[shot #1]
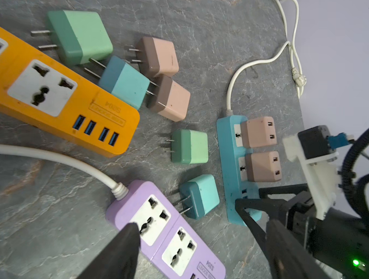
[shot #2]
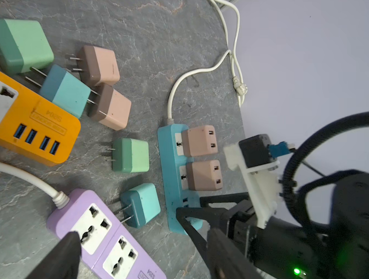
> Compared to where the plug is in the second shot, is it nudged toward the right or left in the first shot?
Right
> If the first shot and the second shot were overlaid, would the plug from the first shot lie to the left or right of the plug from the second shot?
Right
